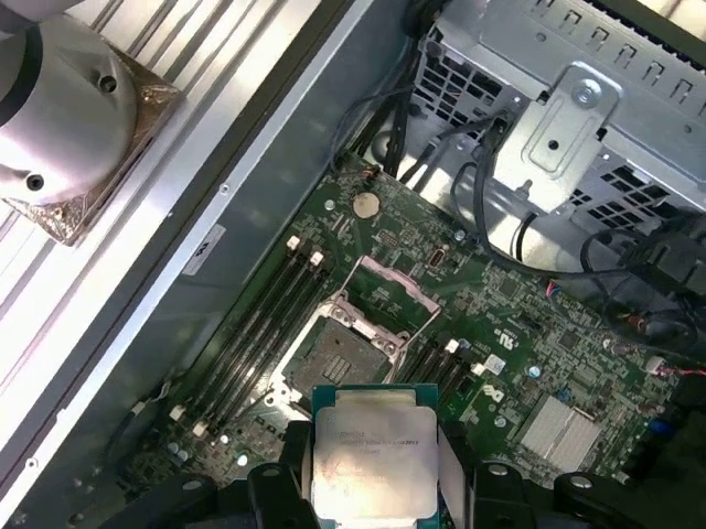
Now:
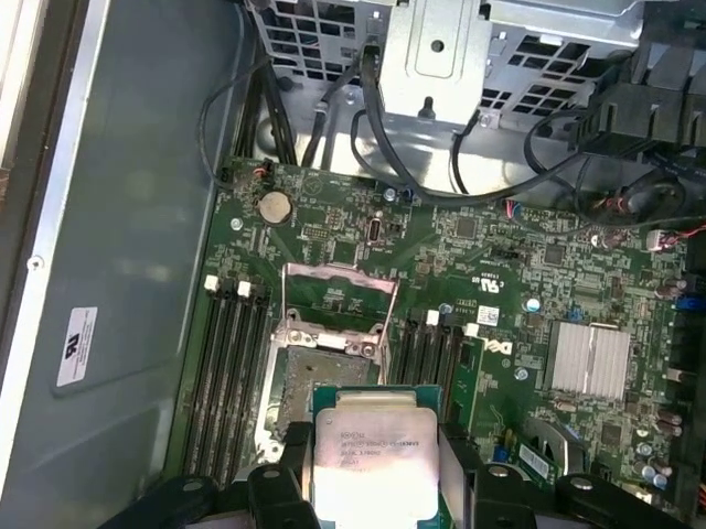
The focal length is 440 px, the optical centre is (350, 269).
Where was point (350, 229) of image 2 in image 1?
[416, 248]
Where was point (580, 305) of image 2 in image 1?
[571, 389]
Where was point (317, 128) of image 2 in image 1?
[424, 156]
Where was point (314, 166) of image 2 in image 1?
[409, 186]
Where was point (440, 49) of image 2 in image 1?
[555, 148]
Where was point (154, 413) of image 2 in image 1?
[204, 322]
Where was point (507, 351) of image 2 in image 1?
[498, 398]
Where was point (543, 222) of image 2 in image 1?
[571, 310]
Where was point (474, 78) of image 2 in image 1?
[571, 181]
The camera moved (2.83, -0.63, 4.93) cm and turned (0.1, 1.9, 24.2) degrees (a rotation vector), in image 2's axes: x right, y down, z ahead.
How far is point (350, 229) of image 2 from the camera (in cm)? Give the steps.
Match in image 1: (416, 248)
Lens distortion: small
Without the rotation = (416, 248) rotated by (-0.1, -1.9, -24.2) degrees = (387, 227)
Disparity in x = 387 − 350 = 37 px
Pixels from centre = 387 − 350 = 37 px
Depth = (focal length × move right − pixels from centre × move ahead) ÷ disparity = (440 × 2.83 − 37 × 4.93) ÷ 37 = (1245.2 − 182.41) ÷ 37 = 1062.79 ÷ 37 = 28.7 cm
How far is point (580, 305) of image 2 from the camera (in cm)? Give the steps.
Match in image 1: (571, 389)
Lens distortion: small
Without the rotation = (571, 389) rotated by (-0.1, -1.9, -24.2) degrees = (583, 291)
Disparity in y = 291 − 305 = -14 px
Pixels from centre = 291 − 269 = 22 px
Depth = (focal length × move down − pixels from centre × move ahead) ÷ disparity = (440 × (-0.63) − 22 × 4.93) ÷ (-14) = (-277.2 − 108.46) ÷ (-14) = -385.66 ÷ (-14) = 27.5 cm
